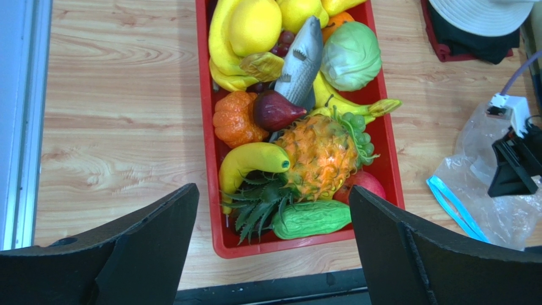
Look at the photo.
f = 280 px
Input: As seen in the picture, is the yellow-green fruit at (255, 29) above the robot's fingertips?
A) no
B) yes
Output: B
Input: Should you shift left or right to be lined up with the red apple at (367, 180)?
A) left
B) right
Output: B
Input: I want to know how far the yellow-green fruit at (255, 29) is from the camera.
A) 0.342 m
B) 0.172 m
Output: A
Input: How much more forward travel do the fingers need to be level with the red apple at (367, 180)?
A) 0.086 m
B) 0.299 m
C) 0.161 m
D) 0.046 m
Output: C
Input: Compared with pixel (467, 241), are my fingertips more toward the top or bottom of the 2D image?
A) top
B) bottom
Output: A
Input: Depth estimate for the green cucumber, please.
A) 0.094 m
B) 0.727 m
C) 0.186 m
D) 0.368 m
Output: D
